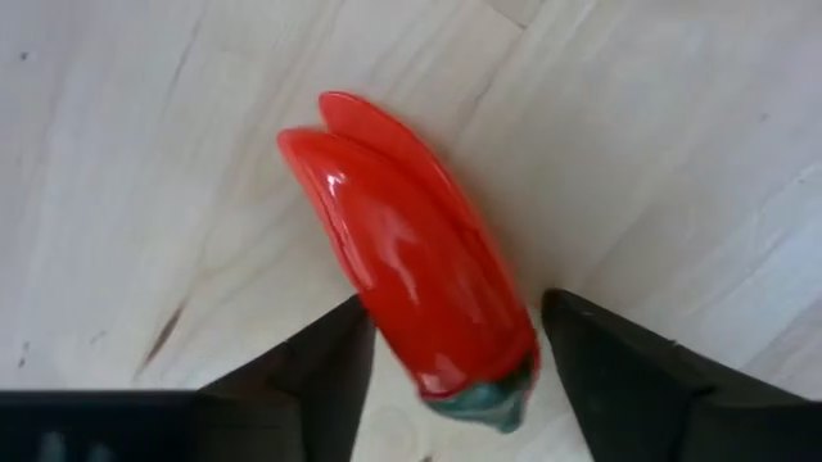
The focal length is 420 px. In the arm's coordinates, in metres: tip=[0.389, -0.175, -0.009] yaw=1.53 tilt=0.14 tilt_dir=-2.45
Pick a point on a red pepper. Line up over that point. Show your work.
Red pepper: pixel (411, 268)
Spot straight below the gripper: (453, 308)
Gap right in the picture ≈ -0.009 m
Gap up in the picture ≈ 0.019 m
Picture right, in the arm's axes = (cos(yaw), sin(yaw)) = (cos(1.53), sin(1.53)) = (0.041, 0.999)
Picture up, in the arm's axes = (-sin(yaw), cos(yaw)) = (-0.999, 0.041)
Move = gap right × picture right + gap up × picture up = -0.009 × (0.041, 0.999) + 0.019 × (-0.999, 0.041) = (-0.019, -0.008) m
Target = tip + move = (0.389, -0.175) + (-0.019, -0.008) = (0.370, -0.183) m
Length of the move = √((-0.019)² + (-0.008)²) = 0.021 m
Lined up already (within 0.02 m)? 0.021 ≥ 0.02, so no
